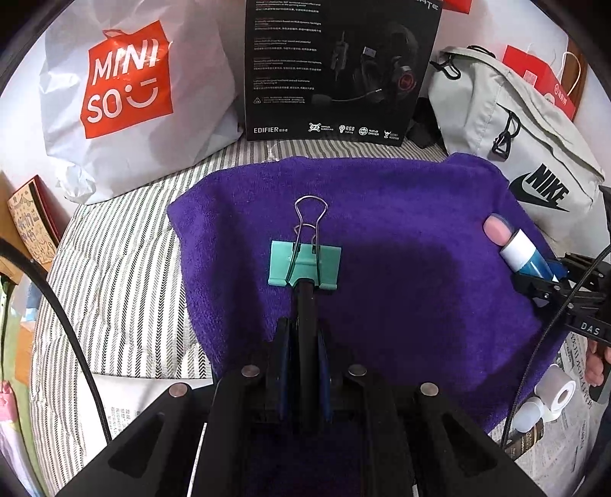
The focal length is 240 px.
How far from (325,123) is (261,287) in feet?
0.701

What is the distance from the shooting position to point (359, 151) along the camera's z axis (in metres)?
0.252

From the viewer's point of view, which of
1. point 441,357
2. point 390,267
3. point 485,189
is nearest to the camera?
point 441,357

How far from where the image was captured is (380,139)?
0.265 metres

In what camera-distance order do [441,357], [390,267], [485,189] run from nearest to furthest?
[441,357] → [390,267] → [485,189]

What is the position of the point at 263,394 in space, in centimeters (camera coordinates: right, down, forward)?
(-1.3, 4.4, 7.0)

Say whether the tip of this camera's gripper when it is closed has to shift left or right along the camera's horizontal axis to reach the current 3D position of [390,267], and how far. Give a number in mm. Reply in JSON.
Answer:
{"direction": "right", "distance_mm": 62}

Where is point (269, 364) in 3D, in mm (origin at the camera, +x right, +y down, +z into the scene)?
(-12, 37, 81)

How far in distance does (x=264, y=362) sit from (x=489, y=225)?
0.787 ft

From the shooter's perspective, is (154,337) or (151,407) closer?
(151,407)

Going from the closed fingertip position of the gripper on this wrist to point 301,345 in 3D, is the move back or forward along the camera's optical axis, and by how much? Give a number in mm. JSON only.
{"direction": "back", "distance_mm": 30}

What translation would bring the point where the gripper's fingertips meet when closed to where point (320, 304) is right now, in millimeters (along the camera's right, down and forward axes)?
(11, -12, 7)

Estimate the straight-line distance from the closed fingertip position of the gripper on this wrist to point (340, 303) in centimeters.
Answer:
2.7

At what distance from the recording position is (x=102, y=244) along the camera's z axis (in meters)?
0.154

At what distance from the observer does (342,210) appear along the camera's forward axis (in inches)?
7.03

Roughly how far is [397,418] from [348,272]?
0.105 metres

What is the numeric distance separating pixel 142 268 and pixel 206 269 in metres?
0.081

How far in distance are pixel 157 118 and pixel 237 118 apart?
114 mm

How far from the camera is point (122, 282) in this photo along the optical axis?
5.46 inches

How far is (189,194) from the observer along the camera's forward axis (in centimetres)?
14.0

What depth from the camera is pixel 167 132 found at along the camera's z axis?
0.152 meters

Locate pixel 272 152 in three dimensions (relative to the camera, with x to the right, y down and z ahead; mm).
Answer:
(-32, -125, 237)

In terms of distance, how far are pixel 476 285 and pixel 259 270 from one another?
16.9 cm

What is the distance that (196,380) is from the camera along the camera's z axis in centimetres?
11.1

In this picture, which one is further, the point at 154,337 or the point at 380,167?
the point at 380,167

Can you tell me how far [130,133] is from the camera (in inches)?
5.12

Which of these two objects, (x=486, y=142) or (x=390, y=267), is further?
(x=486, y=142)
